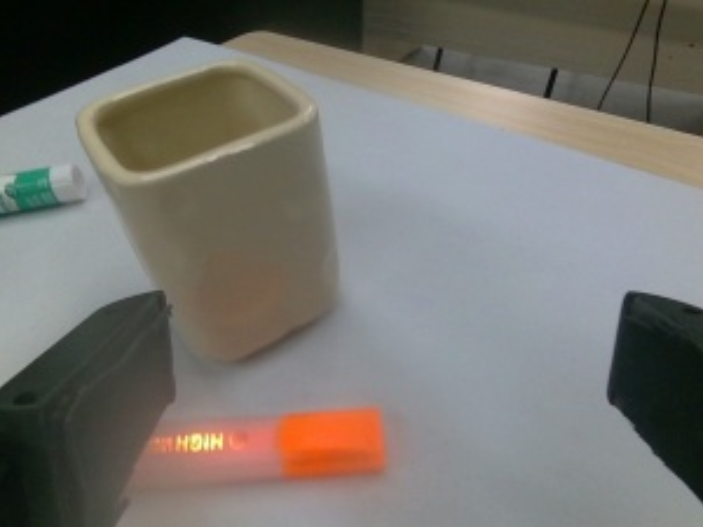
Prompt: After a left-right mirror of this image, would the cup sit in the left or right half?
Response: right

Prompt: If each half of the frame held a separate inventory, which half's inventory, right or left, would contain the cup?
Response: left

